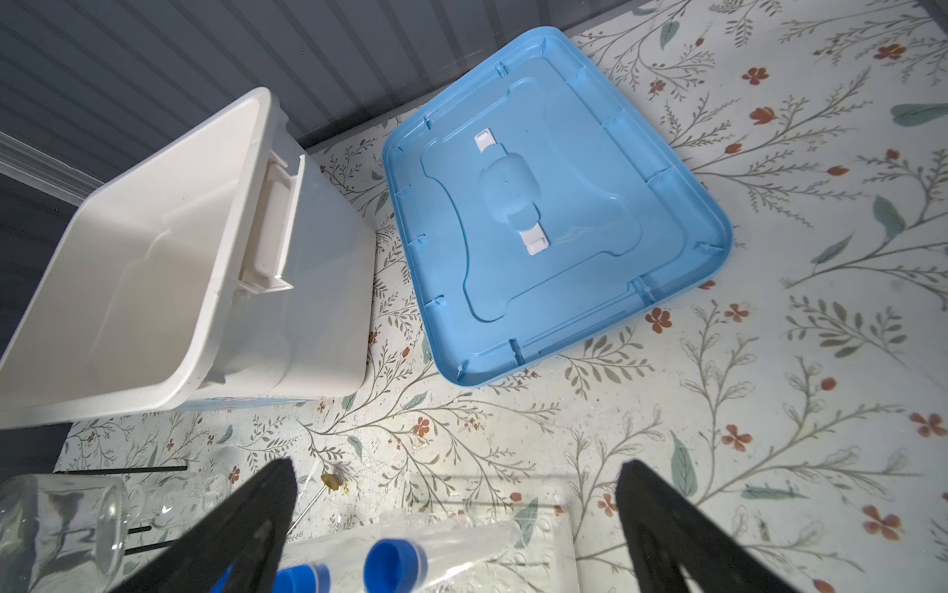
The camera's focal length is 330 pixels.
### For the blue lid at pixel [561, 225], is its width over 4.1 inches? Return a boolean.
true

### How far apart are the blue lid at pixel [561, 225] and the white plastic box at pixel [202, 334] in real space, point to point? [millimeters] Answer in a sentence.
The distance from the blue lid at pixel [561, 225] to the white plastic box at pixel [202, 334] is 271 millimeters.

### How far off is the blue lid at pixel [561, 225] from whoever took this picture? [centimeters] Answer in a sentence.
The camera sees the blue lid at pixel [561, 225] at a depth of 29.7 centimeters.

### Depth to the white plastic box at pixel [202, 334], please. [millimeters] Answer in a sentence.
From the lens, the white plastic box at pixel [202, 334] is about 184 millimeters away.

